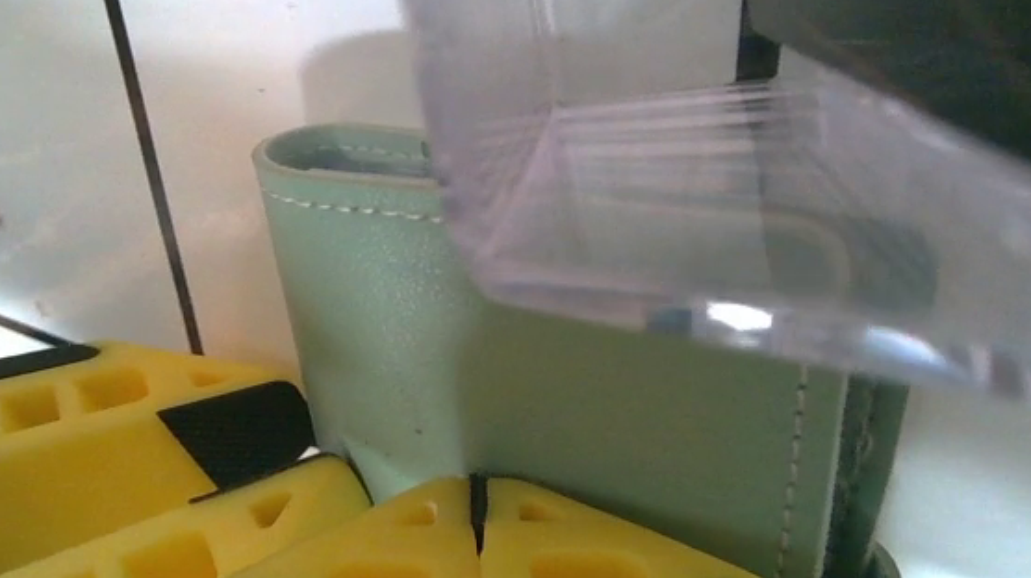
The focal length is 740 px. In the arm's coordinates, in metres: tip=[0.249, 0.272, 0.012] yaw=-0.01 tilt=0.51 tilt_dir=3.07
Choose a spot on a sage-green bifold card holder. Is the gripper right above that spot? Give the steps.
Sage-green bifold card holder: pixel (751, 458)
Going straight down, the gripper lands at: (513, 475)
Offset right in the picture ≈ 0.030 m
Offset up in the picture ≈ 0.023 m
Picture right, in the arm's axes = (cos(yaw), sin(yaw)) = (cos(-0.01), sin(-0.01)) = (1.000, -0.010)
Picture up, in the arm's axes = (-sin(yaw), cos(yaw)) = (0.010, 1.000)
Move = offset right × picture right + offset up × picture up = 0.030 × (1.000, -0.010) + 0.023 × (0.010, 1.000) = (0.030, 0.023) m
Target = tip + move = (0.249, 0.272) + (0.030, 0.023) = (0.279, 0.295) m
Length of the move = √(0.030² + 0.023²) = 0.038 m
Lined up (within 0.02 m)? 0.038 ≥ 0.02, so no
